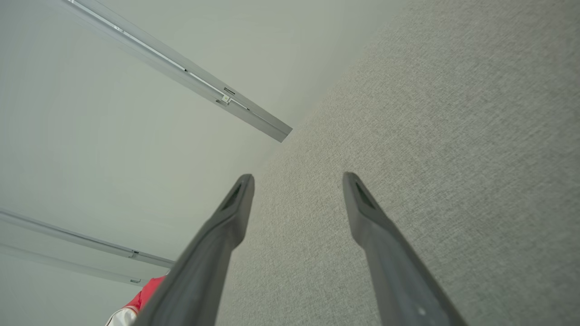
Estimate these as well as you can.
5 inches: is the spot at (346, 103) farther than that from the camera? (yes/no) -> yes
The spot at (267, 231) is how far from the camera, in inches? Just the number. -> 12.5
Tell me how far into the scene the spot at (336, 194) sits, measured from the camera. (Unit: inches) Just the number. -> 9.4
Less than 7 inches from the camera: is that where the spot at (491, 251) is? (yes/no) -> yes
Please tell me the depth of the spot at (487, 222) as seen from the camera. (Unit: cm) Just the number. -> 12.8
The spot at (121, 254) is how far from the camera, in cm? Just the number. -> 109.1
